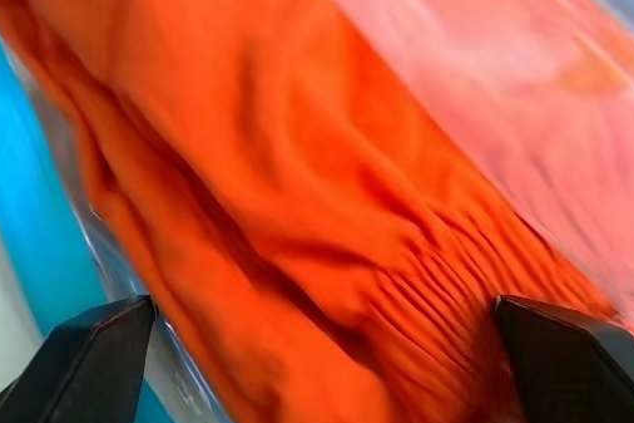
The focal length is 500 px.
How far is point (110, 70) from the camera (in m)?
0.099
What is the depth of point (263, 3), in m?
0.106
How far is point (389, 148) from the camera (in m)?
0.103
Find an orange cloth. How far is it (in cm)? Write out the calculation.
Pixel: (327, 252)
Endpoints: (183, 337), (464, 158)
Apparent size = sqrt((464 - 183)^2 + (337 - 158)^2) = 333 px
True size: about 6.9 cm
Depth = focal length * true size / apparent size = 500 * 6.9 / 333 = 10.4 cm
